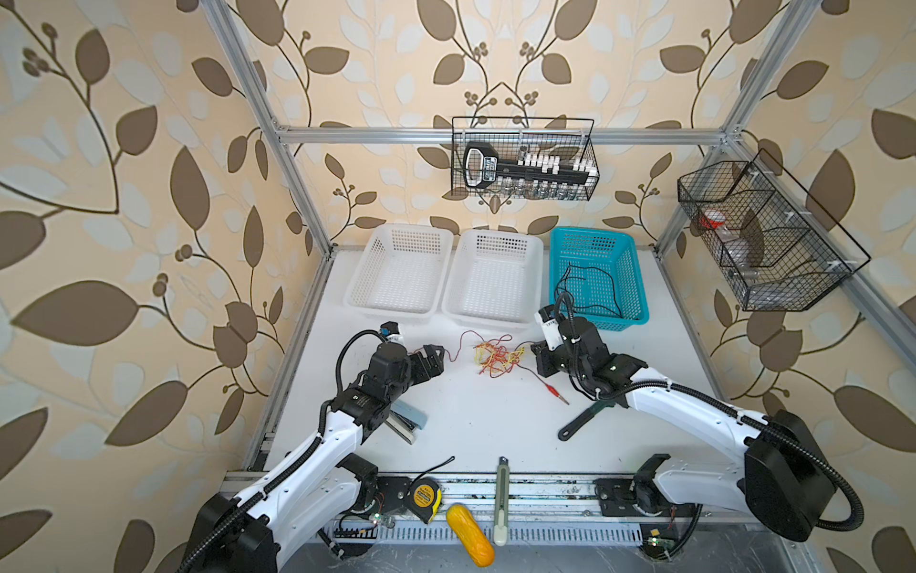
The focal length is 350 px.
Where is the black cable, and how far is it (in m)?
(560, 285), 1.112 m
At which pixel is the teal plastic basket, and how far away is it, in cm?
(606, 267), 116.6 cm
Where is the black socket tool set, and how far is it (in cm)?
(484, 168), 85.7 cm
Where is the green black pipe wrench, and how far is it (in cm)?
(564, 432), 83.4 cm
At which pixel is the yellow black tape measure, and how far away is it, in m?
(424, 495), 0.725 m
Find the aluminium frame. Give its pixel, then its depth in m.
(858, 284), 0.595 m
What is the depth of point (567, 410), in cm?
87.5
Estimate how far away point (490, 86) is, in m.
0.854
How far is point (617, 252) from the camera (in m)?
1.137
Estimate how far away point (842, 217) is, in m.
0.653
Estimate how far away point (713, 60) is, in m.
0.808
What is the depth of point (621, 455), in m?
0.808
